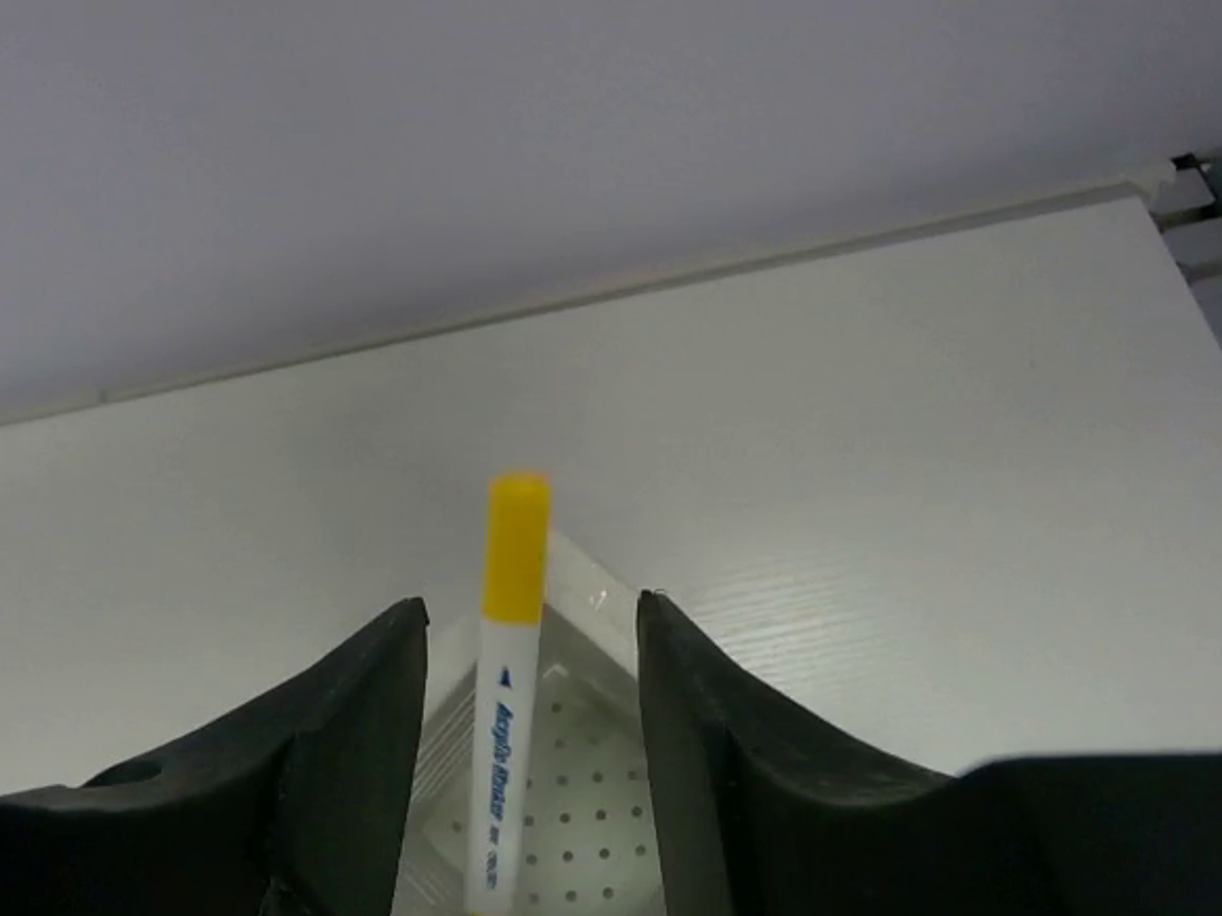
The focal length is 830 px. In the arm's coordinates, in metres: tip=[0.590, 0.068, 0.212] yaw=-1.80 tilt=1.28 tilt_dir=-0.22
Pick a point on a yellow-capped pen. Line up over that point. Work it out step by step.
Yellow-capped pen: at (504, 715)
Going straight down, the gripper lands at: (540, 646)
Offset right in the image: about -0.010 m
Offset up in the image: about -0.011 m
Image right, in the arm's axes = (cos(yaw), sin(yaw)) = (cos(-1.80), sin(-1.80)) = (-0.227, -0.974)
Image up, in the arm's axes = (-sin(yaw), cos(yaw)) = (0.974, -0.227)
Move = offset right * image right + offset up * image up = -0.010 * (-0.227, -0.974) + (-0.011) * (0.974, -0.227) = (-0.008, 0.012) m
New position = tip + move = (0.590, 0.068) + (-0.008, 0.012) = (0.582, 0.080) m
Length of the move = sqrt((-0.008)^2 + 0.012^2) = 0.014 m
Lined up before the move (within 0.02 m)? 0.014 < 0.02, so yes
